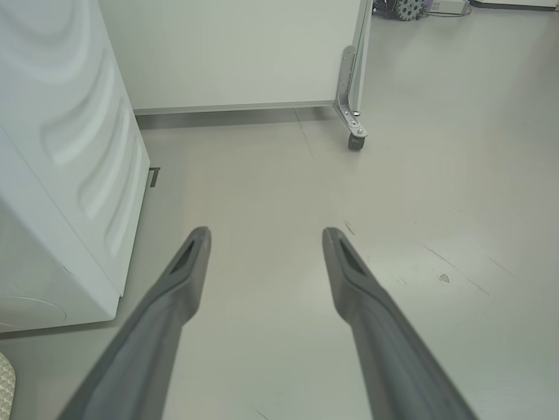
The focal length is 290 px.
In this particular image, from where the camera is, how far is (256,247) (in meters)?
0.60

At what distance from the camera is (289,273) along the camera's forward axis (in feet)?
1.84

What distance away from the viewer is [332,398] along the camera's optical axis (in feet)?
1.34

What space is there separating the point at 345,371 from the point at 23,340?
1.773 ft

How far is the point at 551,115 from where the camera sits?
1111 mm

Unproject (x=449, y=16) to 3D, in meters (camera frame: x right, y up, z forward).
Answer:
(1.333, 1.519, 2.406)

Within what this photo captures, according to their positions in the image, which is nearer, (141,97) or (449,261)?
(449,261)

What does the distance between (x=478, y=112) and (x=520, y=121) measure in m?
0.13

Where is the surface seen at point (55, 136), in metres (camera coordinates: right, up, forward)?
(-0.281, 0.093, 0.336)

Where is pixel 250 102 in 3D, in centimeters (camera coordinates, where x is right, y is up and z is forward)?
(-9.2, 32.8, 88.8)

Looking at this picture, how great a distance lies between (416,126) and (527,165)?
13.03 inches

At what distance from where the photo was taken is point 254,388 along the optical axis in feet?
1.34

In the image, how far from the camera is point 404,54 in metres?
1.65

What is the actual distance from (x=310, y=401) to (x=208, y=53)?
0.83m

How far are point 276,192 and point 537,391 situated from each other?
60.2 centimetres

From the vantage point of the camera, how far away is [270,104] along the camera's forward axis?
907 millimetres

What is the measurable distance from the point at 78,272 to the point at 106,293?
0.09 metres

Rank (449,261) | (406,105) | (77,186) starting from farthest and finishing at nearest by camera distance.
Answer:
1. (406,105)
2. (449,261)
3. (77,186)

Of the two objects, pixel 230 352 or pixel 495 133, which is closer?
pixel 230 352

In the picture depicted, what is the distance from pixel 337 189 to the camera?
2.475 ft

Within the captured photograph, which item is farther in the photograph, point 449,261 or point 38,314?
point 449,261

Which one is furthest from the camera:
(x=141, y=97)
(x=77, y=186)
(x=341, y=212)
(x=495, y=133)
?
(x=495, y=133)

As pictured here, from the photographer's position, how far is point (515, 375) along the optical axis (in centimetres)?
44.2
